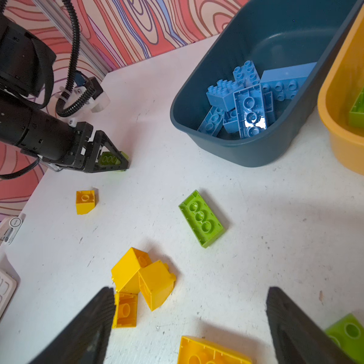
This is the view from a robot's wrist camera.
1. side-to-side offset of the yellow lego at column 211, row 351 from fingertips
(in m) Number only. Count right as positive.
+0.022
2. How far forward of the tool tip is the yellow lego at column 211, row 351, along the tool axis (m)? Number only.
0.032
